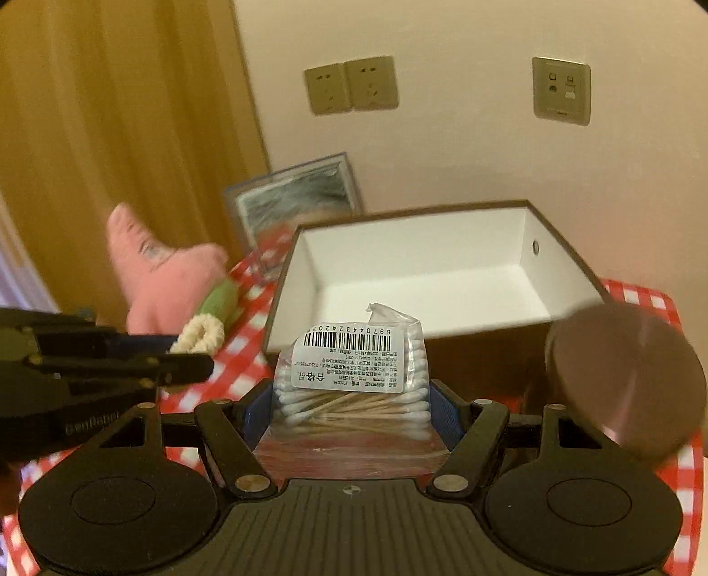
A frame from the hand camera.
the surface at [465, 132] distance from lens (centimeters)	44.3
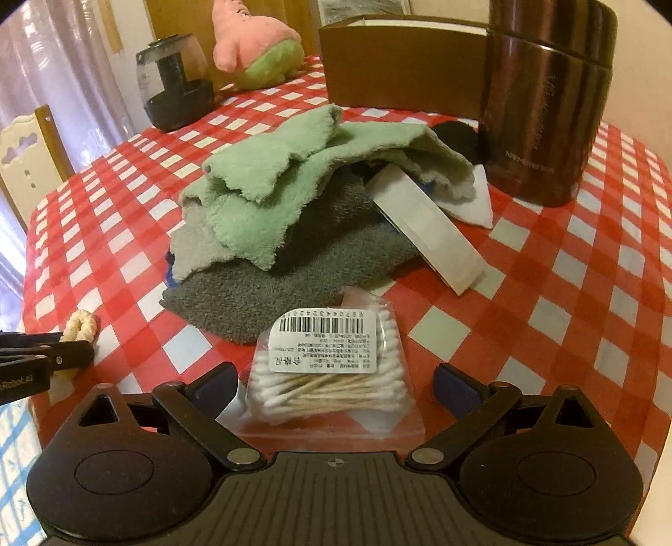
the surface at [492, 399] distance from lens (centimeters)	7.9
